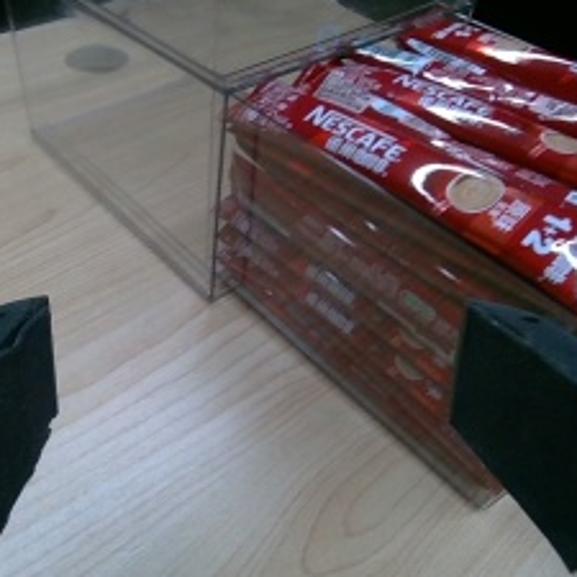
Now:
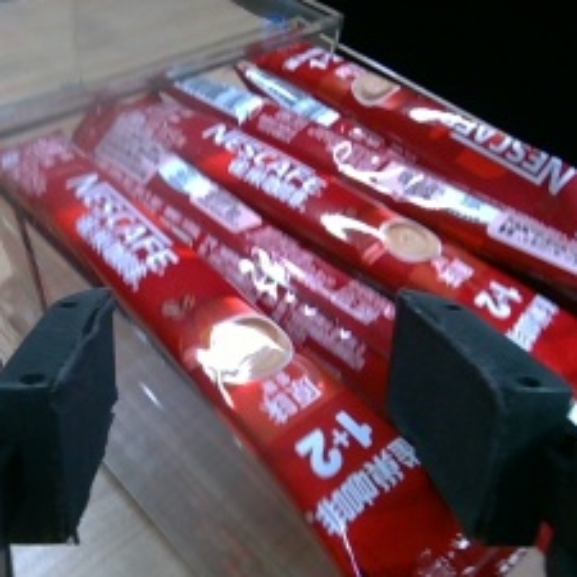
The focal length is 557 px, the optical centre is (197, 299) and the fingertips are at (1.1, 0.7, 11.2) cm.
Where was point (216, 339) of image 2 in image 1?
[450, 193]
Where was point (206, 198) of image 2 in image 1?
[409, 120]
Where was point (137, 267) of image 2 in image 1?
[379, 161]
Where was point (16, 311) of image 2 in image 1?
[229, 225]
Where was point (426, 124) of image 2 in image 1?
[558, 72]
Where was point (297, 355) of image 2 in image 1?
[507, 189]
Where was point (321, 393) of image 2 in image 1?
[530, 207]
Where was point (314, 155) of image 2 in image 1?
[478, 92]
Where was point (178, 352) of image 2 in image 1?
[424, 209]
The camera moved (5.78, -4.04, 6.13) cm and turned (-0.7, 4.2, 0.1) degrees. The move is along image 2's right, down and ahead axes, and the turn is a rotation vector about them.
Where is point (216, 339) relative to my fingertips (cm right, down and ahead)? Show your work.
Same point in image 1: (450, 193)
Lens distortion: small
Corrected for the turn = (450, 193) rotated by (0.7, -4.2, -0.1) degrees = (403, 189)
Shift in x = 403 − 216 = 187 px
Pixels from centre = 403 − 197 = 206 px
Depth = (focal length × move right − pixels from centre × move ahead) ÷ shift = (557 × 5.78 − 206 × 6.13) ÷ 187 = (3219.46 − 1262.78) ÷ 187 = 1956.68 ÷ 187 = 10.5 cm
Right of the camera = (x − centre x) × depth ÷ focal length = (216 − 197) × 10.5 ÷ 557 = 0.4 cm
Down from the camera = (y − centre y) × depth ÷ focal length = (339 − 299) × 10.5 ÷ 557 = 0.8 cm
Offset = (right, down, depth) − fingertips = (0.4, 0.8, 10.5) − (1.1, 0.7, 11.2) = (-0.7, 0.1, -0.7) cm
Is that point where the fingertips would close? yes
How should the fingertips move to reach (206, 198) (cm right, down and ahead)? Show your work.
Same point in image 1: (409, 120)
Lens distortion: small
Corrected for the turn = (409, 120) rotated by (0.7, -4.2, -0.1) degrees = (364, 117)
Shift in x = 364 − 206 = 158 px
Pixels from centre = 364 − 197 = 167 px
Depth = (focal length × move right − pixels from centre × move ahead) ÷ shift = (557 × 5.78 − 167 × 6.13) ÷ 158 = (3219.46 − 1023.71) ÷ 158 = 2195.75 ÷ 158 = 13.9 cm
Right of the camera = (x − centre x) × depth ÷ focal length = (206 − 197) × 13.9 ÷ 557 = 0.2 cm
Down from the camera = (y − centre y) × depth ÷ focal length = (198 − 299) × 13.9 ÷ 557 = -2.5 cm
Offset = (right, down, depth) − fingertips = (0.2, -2.5, 13.9) − (1.1, 0.7, 11.2) = (-0.9, -3.2, 2.7) cm
Is that point where the fingertips would close? no
